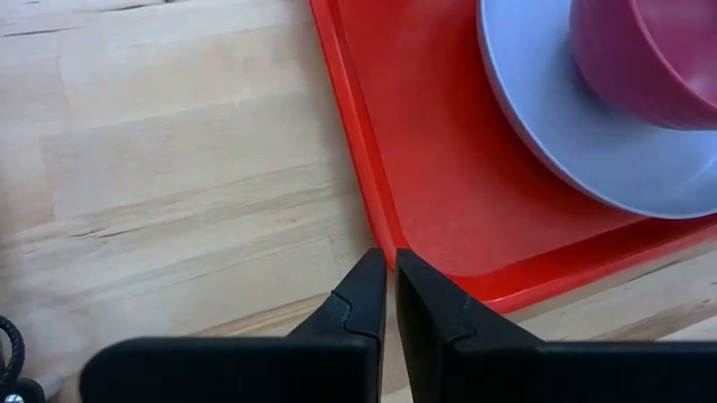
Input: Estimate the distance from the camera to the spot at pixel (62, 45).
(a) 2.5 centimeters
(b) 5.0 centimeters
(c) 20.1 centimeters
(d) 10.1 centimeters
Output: c
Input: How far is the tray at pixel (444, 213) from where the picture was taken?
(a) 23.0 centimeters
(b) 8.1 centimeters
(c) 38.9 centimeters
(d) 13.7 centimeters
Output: a
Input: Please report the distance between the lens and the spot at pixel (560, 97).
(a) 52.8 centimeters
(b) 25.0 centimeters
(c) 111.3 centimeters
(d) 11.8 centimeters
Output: b
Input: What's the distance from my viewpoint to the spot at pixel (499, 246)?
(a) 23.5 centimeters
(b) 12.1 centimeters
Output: a
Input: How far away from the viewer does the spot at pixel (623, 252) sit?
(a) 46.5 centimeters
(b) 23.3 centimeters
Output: b
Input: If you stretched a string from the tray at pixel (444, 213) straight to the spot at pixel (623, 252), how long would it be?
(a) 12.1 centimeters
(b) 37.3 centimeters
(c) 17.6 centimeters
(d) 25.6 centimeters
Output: a
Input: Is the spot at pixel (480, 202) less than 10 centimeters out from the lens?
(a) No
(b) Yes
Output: a
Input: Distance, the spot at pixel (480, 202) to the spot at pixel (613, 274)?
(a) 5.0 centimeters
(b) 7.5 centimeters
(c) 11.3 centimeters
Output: c
